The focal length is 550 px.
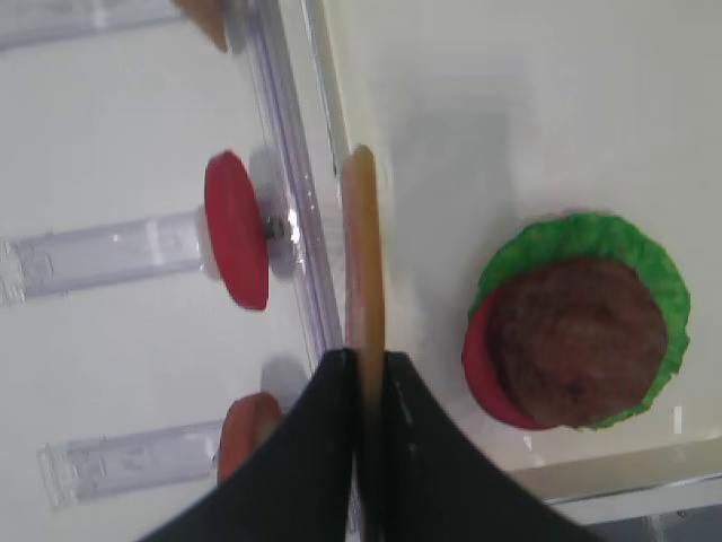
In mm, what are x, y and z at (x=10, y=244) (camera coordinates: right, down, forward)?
(-198, -1, 314)

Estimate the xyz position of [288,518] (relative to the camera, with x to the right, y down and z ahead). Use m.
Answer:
(-0.008, 0.030, 0.062)

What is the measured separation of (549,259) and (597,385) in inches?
2.66

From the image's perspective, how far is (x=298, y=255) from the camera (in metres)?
0.313

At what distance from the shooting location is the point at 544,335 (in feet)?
0.913

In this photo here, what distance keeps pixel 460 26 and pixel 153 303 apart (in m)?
0.230

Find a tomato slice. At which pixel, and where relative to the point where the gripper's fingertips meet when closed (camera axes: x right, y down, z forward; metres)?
[238,229], offset (-0.057, -0.036, 0.130)

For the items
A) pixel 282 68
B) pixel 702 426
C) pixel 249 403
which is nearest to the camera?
pixel 249 403

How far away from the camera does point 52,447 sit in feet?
1.079

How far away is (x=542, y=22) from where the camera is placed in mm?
300

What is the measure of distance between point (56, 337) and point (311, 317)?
147mm

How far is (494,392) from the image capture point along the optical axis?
28.8 centimetres

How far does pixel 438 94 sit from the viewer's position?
30.5cm

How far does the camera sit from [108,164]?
0.309 metres

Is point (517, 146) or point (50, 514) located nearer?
point (517, 146)

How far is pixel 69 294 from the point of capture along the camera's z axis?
0.317 meters

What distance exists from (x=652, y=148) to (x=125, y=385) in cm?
32.8

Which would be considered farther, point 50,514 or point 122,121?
point 50,514
